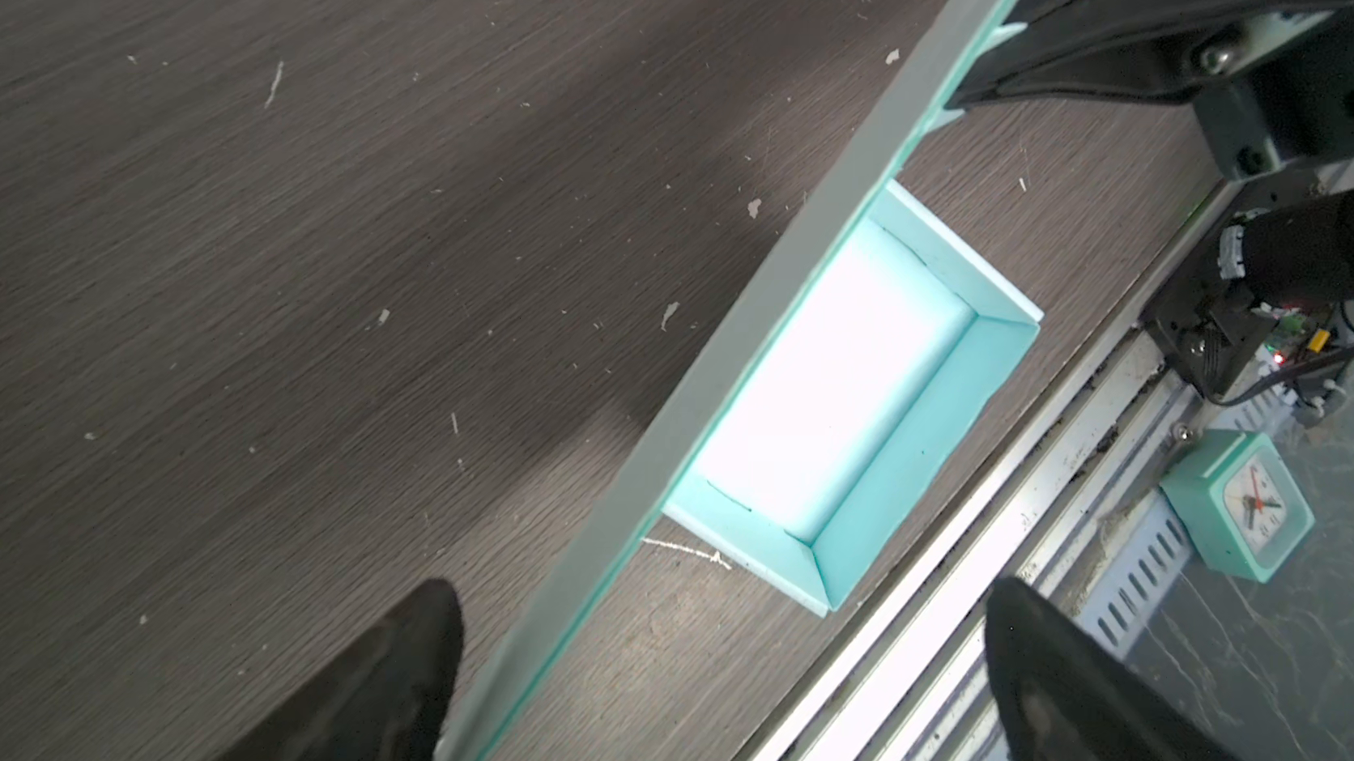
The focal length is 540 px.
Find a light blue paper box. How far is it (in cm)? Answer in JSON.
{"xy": [904, 374], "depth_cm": 28.8}
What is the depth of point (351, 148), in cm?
26.2
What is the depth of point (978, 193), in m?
0.34
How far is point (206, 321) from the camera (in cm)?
23.8
